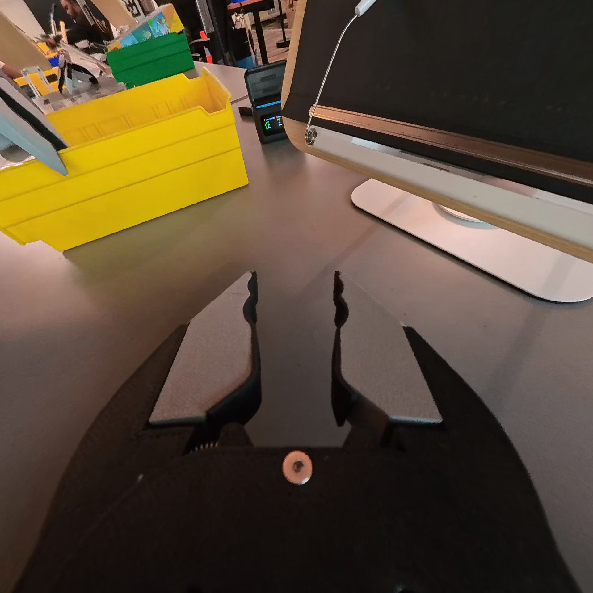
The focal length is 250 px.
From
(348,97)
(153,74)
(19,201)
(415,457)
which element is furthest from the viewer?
(153,74)

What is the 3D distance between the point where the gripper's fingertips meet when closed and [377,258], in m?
0.114

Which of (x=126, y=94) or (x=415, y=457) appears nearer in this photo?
(x=415, y=457)

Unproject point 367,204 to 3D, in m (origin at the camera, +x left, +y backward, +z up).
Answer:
(-0.079, -0.278, 0.102)

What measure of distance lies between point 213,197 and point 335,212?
18.1cm

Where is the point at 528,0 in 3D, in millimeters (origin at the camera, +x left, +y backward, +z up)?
(-106, -113, 135)

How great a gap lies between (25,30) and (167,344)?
7.160m

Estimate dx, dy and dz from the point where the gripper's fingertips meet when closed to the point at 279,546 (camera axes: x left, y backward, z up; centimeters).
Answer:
(0.2, 11.3, -5.4)

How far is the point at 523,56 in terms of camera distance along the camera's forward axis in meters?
0.118

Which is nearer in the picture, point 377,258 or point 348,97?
point 348,97

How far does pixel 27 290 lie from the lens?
291 mm

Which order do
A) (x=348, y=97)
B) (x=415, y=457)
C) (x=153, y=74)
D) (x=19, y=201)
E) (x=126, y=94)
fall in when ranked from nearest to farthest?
(x=415, y=457)
(x=348, y=97)
(x=19, y=201)
(x=126, y=94)
(x=153, y=74)

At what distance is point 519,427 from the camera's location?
14.0cm

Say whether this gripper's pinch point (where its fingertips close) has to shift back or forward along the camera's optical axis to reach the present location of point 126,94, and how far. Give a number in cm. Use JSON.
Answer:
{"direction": "forward", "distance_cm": 23.4}

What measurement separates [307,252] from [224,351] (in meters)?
0.187

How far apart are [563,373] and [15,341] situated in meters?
0.449

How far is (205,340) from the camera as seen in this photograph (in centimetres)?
8.6

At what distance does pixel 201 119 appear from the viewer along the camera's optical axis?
0.918 ft

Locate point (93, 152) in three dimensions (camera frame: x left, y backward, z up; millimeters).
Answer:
(213, -261, 152)

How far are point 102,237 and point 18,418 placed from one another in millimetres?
229

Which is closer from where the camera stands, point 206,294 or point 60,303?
point 206,294

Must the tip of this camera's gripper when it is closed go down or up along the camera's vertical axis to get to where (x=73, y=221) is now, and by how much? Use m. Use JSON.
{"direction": "up", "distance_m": 0.077}

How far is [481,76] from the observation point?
0.425 feet

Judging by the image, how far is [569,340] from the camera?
0.534 feet

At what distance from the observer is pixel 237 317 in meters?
0.097

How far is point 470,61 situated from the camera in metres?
0.131
